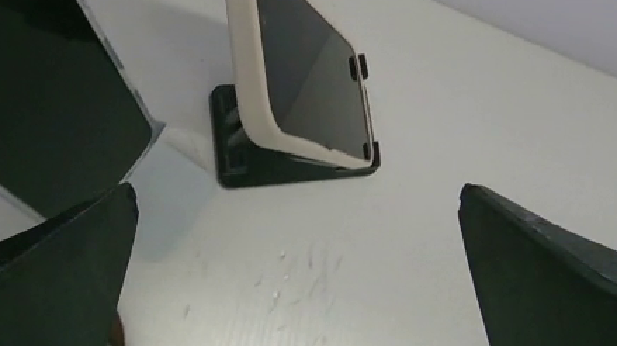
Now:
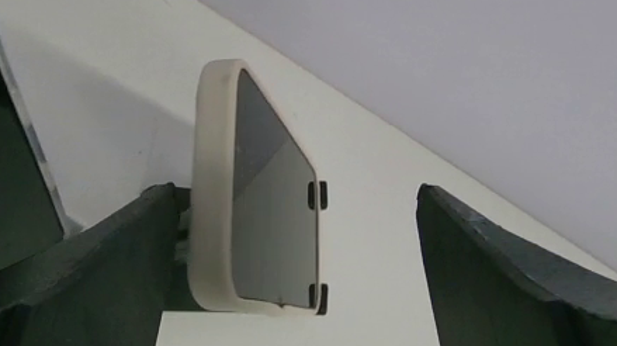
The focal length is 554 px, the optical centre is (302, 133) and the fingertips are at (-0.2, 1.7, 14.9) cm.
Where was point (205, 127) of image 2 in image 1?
[234, 11]
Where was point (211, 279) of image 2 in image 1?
[259, 124]
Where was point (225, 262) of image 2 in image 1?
[267, 111]
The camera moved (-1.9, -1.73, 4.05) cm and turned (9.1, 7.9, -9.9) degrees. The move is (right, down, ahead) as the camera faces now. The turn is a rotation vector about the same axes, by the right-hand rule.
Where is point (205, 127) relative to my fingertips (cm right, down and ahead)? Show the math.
Match in image 1: (234, 11)
Lens distortion: small
Corrected for the turn = (234, 11) rotated by (-9.1, -7.9, 9.9) degrees = (172, 82)
Disparity in y = 82 − 127 = -45 px
Pixels from centre = 82 − 133 = -51 px
Depth = (focal length × move down − pixels from centre × move ahead) ÷ disparity = (554 × (-1.73) − (-51) × 4.05) ÷ (-45) = (-958.42 − (-206.55)) ÷ (-45) = -751.87 ÷ (-45) = 16.7 cm
Right of the camera = (x − centre x) × depth ÷ focal length = (205 − 302) × 16.7 ÷ 554 = -2.9 cm
Down from the camera = (y − centre y) × depth ÷ focal length = (127 − 133) × 16.7 ÷ 554 = -0.2 cm
Offset = (right, down, depth) − fingertips = (-2.9, -0.2, 16.7) − (-0.2, 1.7, 14.9) = (-2.7, -1.9, 1.8) cm
If I closed now, would that point be between the fingertips? no
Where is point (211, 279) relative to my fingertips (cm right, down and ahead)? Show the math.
Match in image 1: (259, 124)
Lens distortion: small
Corrected for the turn = (259, 124) rotated by (-9.1, -7.9, 9.9) degrees = (175, 199)
Disparity in y = 199 − 279 = -80 px
Pixels from centre = 199 − 133 = 66 px
Depth = (focal length × move down − pixels from centre × move ahead) ÷ disparity = (554 × (-1.73) − 66 × 4.05) ÷ (-80) = (-958.42 − 267.3) ÷ (-80) = -1225.72 ÷ (-80) = 15.3 cm
Right of the camera = (x − centre x) × depth ÷ focal length = (211 − 302) × 15.3 ÷ 554 = -2.5 cm
Down from the camera = (y − centre y) × depth ÷ focal length = (279 − 133) × 15.3 ÷ 554 = 4.0 cm
Offset = (right, down, depth) − fingertips = (-2.5, 4.0, 15.3) − (-0.2, 1.7, 14.9) = (-2.3, 2.3, 0.4) cm
If I closed now, would that point be between the fingertips? maybe
